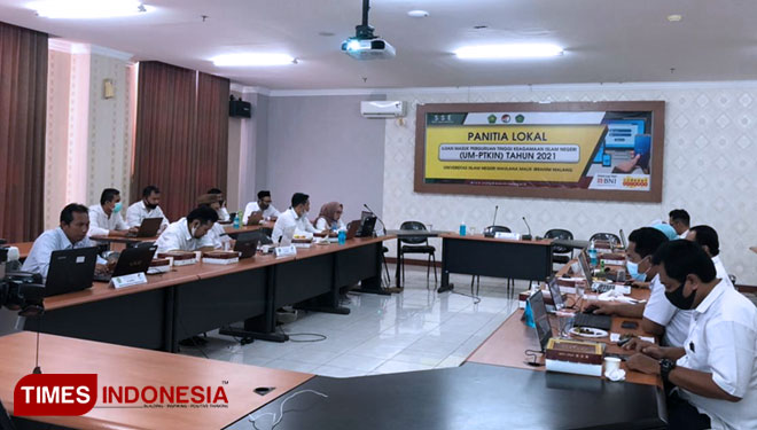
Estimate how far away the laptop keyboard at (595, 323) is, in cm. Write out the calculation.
Edge pixels: (573, 318), (612, 323)
Actual size: about 20.1 cm
Apparent size = sqrt((612 - 573)^2 + (323 - 318)^2) = 39 px
Focal length: about 640 px
Distance = focal length * actual size / apparent size = 640 * 20.1 / 39 = 329.8 cm
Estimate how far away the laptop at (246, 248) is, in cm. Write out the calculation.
Edge pixels: (246, 234), (246, 258)
Actual size: about 19.9 cm
Apparent size = 258 - 234 = 24 px
Distance = focal length * actual size / apparent size = 640 * 19.9 / 24 = 530.7 cm
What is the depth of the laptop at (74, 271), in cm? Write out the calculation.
Edge pixels: (45, 276), (94, 276)
Actual size: about 26.1 cm
Apparent size = 94 - 45 = 49 px
Distance = focal length * actual size / apparent size = 640 * 26.1 / 49 = 340.9 cm
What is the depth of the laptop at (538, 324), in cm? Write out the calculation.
Edge pixels: (530, 295), (544, 351)
Actual size: about 25.5 cm
Apparent size = sqrt((544 - 530)^2 + (351 - 295)^2) = 58 px
Distance = focal length * actual size / apparent size = 640 * 25.5 / 58 = 281.4 cm
